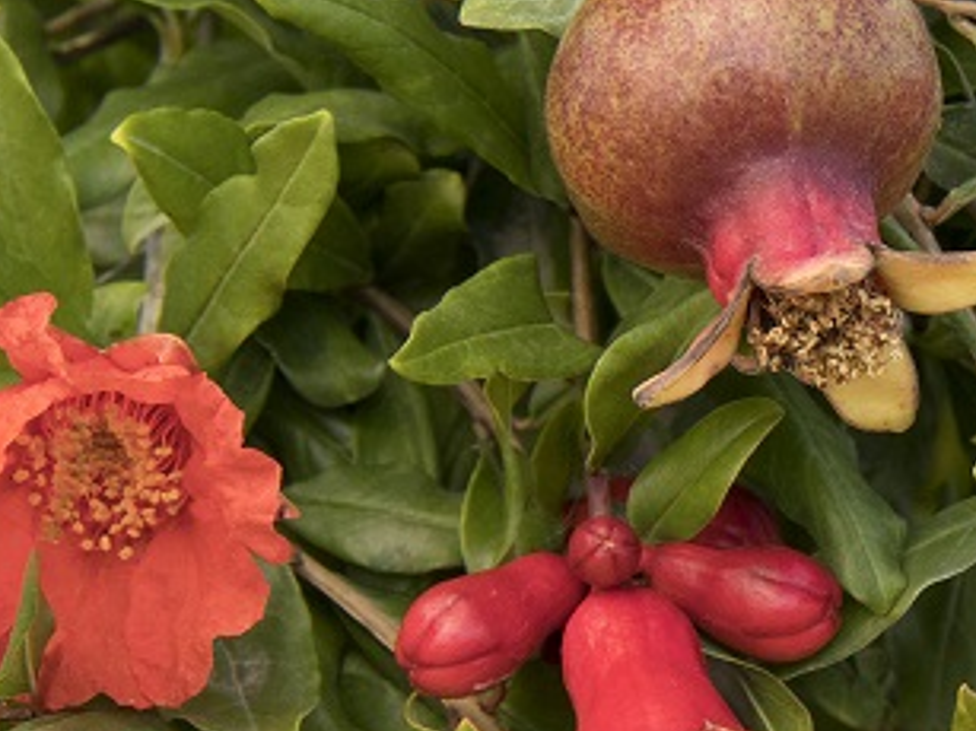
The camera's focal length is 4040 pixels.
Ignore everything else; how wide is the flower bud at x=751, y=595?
1.2cm.
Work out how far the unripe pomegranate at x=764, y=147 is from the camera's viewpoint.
41.1cm.
